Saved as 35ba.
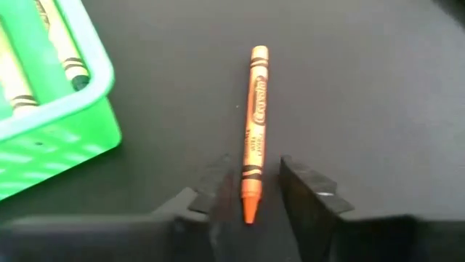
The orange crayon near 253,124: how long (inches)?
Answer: 3.5
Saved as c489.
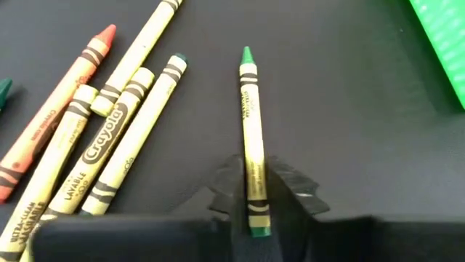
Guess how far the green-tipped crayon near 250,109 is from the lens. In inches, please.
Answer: 4.5
